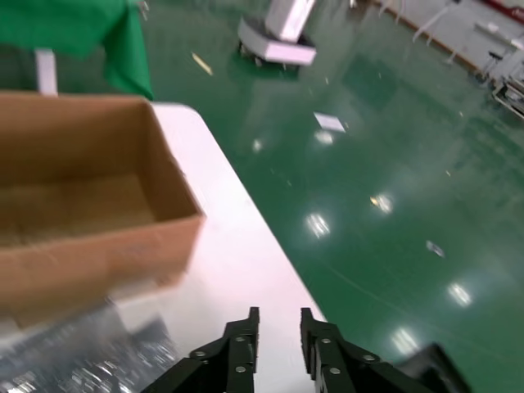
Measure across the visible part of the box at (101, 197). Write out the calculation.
True span ~ 27.1 cm
Edge pixels: (101, 96), (101, 298)
Apparent span = 298 - 96 = 202 px
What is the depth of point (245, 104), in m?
2.389
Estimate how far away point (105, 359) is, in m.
0.338
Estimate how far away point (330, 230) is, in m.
1.778
